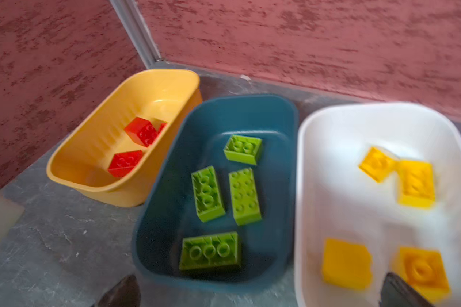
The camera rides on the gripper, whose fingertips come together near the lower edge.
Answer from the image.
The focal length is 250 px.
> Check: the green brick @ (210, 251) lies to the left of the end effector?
yes
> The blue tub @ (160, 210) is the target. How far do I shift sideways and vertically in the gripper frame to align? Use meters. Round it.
The alignment correction needed for the blue tub @ (160, 210) in gripper coordinates is 0.11 metres left and 0.10 metres down.
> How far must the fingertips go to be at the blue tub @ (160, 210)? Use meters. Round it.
Close to 0.22 metres.
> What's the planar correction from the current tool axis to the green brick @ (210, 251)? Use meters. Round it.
The gripper should go 0.05 metres left and 0.13 metres down.
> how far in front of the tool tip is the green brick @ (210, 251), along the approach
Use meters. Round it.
About 0.14 metres along the axis.
